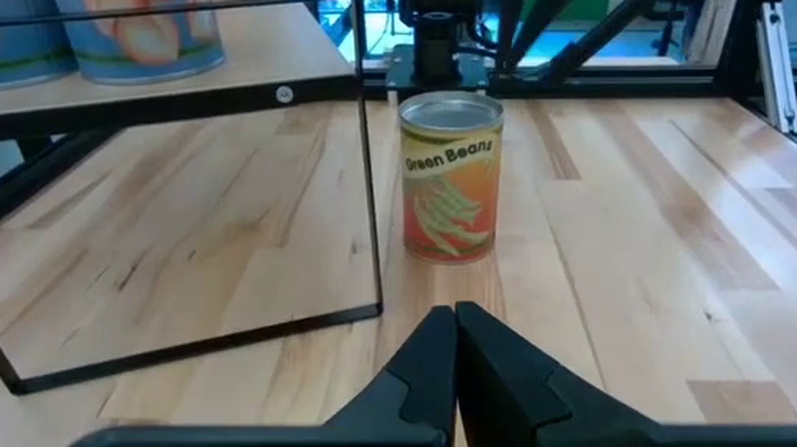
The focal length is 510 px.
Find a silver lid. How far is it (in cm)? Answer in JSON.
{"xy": [455, 112], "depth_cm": 32.0}
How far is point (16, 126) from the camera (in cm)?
20.5
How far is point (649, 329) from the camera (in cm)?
29.9
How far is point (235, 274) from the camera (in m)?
0.350
